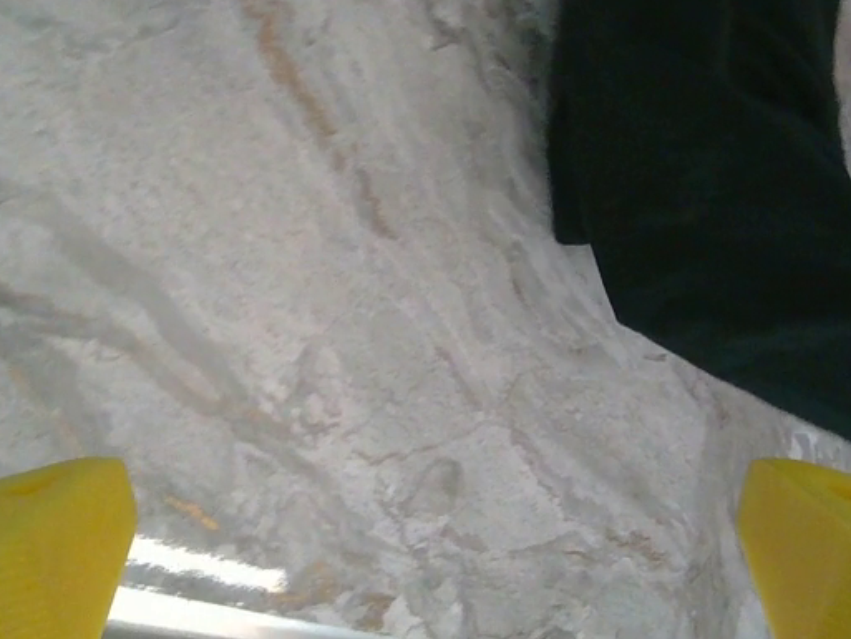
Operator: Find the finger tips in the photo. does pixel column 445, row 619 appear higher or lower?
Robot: lower
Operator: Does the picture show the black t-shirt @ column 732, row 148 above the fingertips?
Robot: yes
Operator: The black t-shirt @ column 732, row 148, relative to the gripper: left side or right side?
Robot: right
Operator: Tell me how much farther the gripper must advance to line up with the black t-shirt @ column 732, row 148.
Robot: about 18.6 cm
